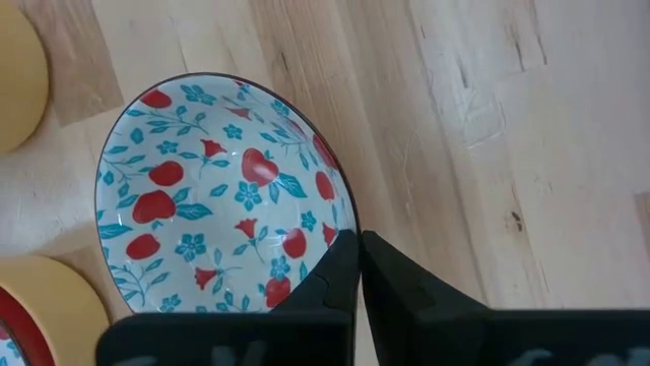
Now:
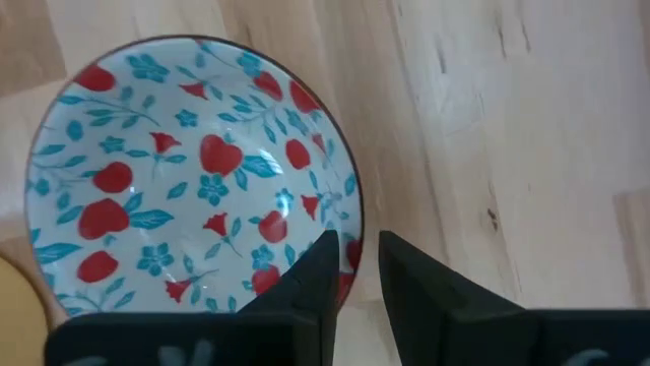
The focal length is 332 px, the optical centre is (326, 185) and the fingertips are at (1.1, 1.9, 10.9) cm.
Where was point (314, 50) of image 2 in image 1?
[345, 71]
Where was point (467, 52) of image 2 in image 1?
[487, 67]
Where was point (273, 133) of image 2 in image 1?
[306, 161]
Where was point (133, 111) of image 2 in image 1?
[187, 123]
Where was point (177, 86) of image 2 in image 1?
[224, 108]
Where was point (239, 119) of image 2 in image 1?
[278, 141]
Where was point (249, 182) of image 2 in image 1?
[280, 197]
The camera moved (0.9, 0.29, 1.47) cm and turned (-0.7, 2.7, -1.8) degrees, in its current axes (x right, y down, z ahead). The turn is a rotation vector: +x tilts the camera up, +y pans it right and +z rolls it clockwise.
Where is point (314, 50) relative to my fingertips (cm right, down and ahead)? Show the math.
In image 1: (345, 71)
Lens distortion: small
Corrected for the turn = (345, 71) rotated by (0.7, -2.7, 1.8) degrees = (333, 67)
Disparity in x = 333 - 314 = 19 px
Pixels from centre = 333 - 326 = 7 px
Depth = (focal length * move right - pixels from centre * move ahead) / disparity = (332 * 0.9 - 7 * 1.47) / 19 = (298.8 - 10.29) / 19 = 288.51 / 19 = 15.2 cm
Right of the camera = (x - centre x) * depth / focal length = (314 - 326) * 15.2 / 332 = -0.5 cm
Down from the camera = (y - centre y) * depth / focal length = (50 - 185) * 15.2 / 332 = -6.2 cm
From the fingertips = (right, down, depth) - fingertips = (-0.5, -6.2, 15.2) - (1.1, 1.9, 10.9) = (-1.6, -8.1, 4.3) cm
Between the fingers? no
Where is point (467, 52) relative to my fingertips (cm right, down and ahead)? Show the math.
In image 1: (487, 67)
Lens distortion: small
Corrected for the turn = (487, 67) rotated by (0.7, -2.7, 1.8) degrees = (472, 70)
Disparity in y = 70 - 52 = 18 px
Pixels from centre = 70 - 185 = -115 px
Depth = (focal length * move down - pixels from centre * move ahead) / disparity = (332 * 0.29 - (-115) * 1.47) / 18 = (96.28 - (-169.05)) / 18 = 265.33 / 18 = 14.7 cm
Right of the camera = (x - centre x) * depth / focal length = (467 - 326) * 14.7 / 332 = 6.2 cm
Down from the camera = (y - centre y) * depth / focal length = (52 - 185) * 14.7 / 332 = -5.9 cm
From the fingertips = (right, down, depth) - fingertips = (6.2, -5.9, 14.7) - (1.1, 1.9, 10.9) = (5.1, -7.8, 3.8) cm
Between the fingers? no
